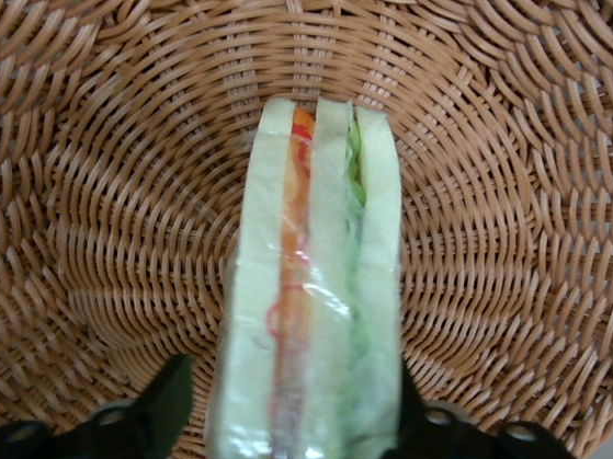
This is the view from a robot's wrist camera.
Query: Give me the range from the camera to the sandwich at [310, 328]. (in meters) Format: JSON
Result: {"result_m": 0.112}
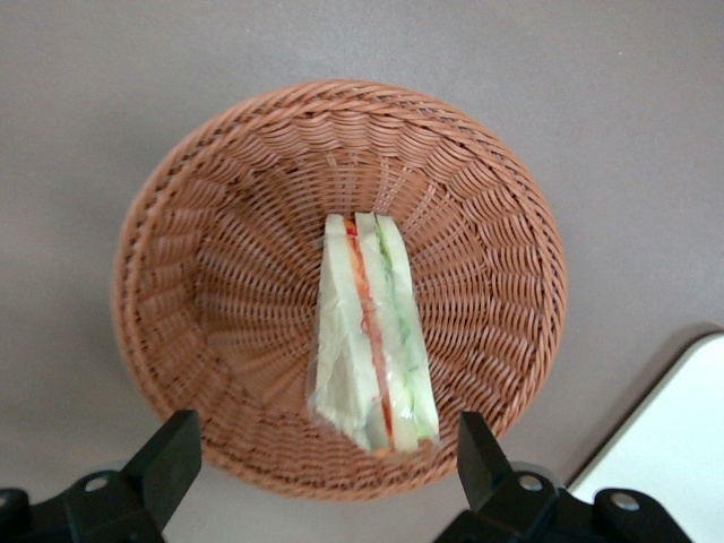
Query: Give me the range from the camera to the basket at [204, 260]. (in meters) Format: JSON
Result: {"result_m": 0.316}
